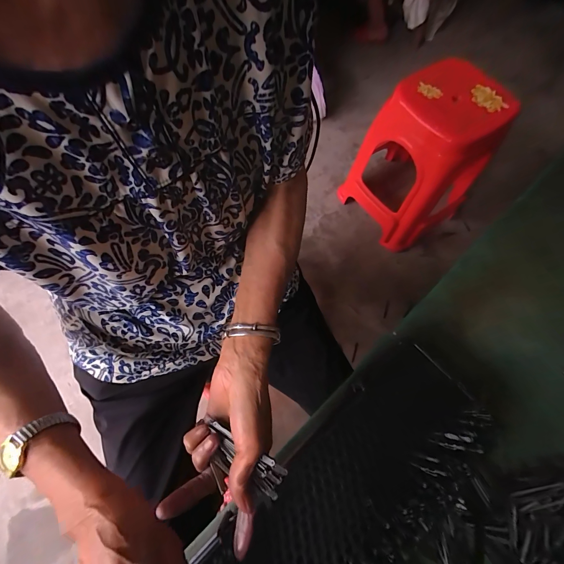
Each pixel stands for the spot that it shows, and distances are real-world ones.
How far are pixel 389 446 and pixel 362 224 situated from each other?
3.218 feet

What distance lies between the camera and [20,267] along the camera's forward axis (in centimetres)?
21.8

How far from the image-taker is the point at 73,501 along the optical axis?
246 millimetres

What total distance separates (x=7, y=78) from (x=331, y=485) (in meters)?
0.399

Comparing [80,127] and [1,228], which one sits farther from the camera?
[1,228]

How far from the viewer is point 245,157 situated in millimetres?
285

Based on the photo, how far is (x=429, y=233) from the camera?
1.109 metres

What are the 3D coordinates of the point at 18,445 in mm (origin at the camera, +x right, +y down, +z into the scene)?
(-235, 146, 258)

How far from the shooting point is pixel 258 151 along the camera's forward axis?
286 millimetres

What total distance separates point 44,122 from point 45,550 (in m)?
1.222

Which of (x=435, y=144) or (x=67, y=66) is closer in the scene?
(x=67, y=66)

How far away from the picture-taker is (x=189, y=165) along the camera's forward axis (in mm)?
222

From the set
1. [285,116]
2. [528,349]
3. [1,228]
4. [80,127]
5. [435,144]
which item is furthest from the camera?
[435,144]

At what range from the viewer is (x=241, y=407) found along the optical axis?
0.846ft

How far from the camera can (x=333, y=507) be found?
0.985 ft

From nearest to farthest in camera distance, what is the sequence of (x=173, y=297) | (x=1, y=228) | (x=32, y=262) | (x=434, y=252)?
(x=1, y=228) < (x=32, y=262) < (x=173, y=297) < (x=434, y=252)

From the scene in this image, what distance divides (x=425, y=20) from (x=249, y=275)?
78.66 inches

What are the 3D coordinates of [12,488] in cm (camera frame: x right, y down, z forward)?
(-76.8, 58.9, 82.3)

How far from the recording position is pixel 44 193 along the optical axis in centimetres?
17.4

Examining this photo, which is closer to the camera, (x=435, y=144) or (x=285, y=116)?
(x=285, y=116)

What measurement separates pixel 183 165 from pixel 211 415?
0.237 meters

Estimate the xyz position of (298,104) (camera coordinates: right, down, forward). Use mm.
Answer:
(15, -162, 263)

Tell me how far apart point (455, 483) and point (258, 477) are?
0.677 ft
